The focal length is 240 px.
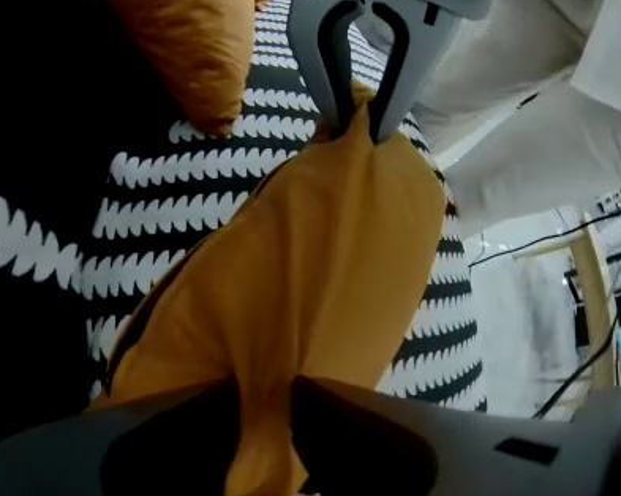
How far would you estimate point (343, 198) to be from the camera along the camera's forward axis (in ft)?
0.439

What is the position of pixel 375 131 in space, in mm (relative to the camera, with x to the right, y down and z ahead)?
(47, -81, 160)

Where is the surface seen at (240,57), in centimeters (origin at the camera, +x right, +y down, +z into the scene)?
(-6.8, -21.6, 22.1)

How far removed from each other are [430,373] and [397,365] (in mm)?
55

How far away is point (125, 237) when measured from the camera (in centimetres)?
20.8

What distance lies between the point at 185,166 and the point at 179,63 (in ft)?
0.384

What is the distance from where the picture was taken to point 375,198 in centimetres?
15.2

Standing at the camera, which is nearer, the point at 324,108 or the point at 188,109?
the point at 324,108

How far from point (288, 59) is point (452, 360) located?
573 mm

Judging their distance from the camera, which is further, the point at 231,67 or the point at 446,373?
the point at 446,373

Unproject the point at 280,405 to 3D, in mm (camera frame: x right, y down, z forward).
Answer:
(-11, 73, 97)

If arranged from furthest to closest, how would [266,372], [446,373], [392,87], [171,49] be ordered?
[446,373], [171,49], [392,87], [266,372]

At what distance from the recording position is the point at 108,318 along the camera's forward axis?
0.178 m

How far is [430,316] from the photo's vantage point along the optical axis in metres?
0.299

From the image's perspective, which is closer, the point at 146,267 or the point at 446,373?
the point at 146,267

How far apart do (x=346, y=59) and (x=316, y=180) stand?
97 mm

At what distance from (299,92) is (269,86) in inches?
1.99

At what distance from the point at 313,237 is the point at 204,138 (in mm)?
249

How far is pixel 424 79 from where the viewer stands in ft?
0.414

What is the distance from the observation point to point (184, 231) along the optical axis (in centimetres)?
23.1

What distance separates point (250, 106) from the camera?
316 millimetres

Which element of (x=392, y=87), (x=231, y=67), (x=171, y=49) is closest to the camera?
(x=392, y=87)

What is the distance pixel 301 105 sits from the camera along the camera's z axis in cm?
34.9
